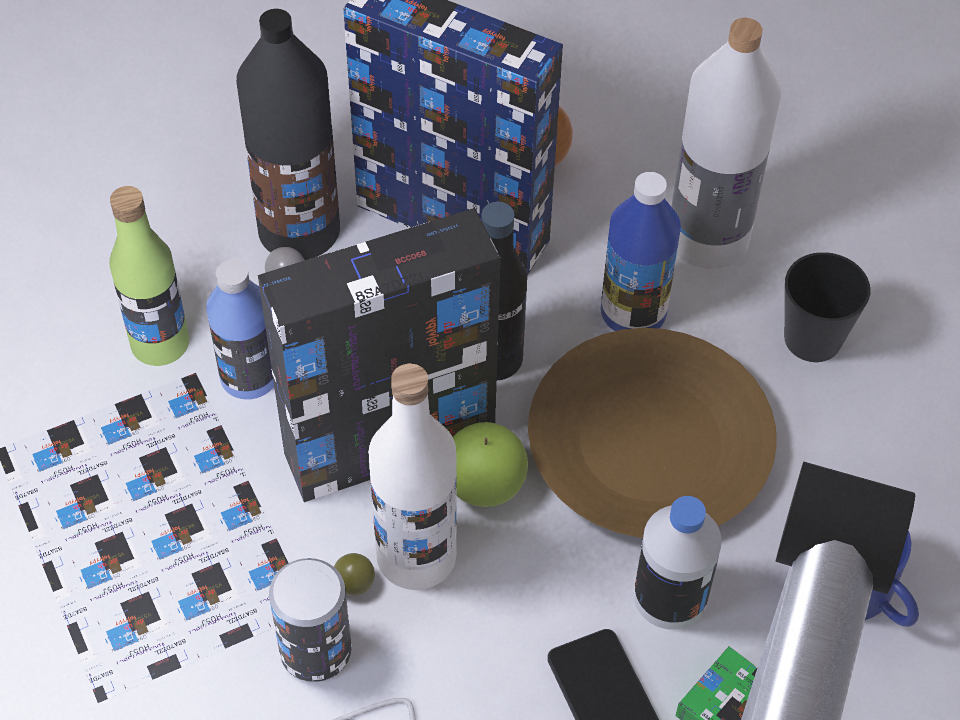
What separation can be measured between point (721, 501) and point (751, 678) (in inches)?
7.52

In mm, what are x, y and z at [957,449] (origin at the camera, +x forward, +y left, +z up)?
(1824, -472, -89)

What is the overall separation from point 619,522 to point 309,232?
45.1 cm

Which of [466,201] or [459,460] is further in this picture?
[466,201]

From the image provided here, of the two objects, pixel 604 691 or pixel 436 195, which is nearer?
pixel 604 691

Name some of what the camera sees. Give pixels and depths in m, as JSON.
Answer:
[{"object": "bottle", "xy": [289, 140], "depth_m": 1.789}]

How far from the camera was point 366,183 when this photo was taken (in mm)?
1947

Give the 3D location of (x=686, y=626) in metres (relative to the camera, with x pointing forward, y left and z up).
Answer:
(1.711, -0.192, -0.247)

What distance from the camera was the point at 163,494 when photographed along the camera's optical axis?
5.859ft

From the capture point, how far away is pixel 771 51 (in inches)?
83.60

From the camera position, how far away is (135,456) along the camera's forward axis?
71.24 inches

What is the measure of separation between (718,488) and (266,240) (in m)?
0.542

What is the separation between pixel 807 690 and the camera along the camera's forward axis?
1002 mm

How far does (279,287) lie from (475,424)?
0.938 ft

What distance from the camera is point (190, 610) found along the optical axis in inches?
67.58

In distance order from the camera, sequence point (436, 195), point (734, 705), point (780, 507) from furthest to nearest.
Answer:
point (436, 195), point (780, 507), point (734, 705)

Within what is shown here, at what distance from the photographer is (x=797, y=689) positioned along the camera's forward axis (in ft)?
3.287

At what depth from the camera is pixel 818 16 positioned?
215.6 centimetres
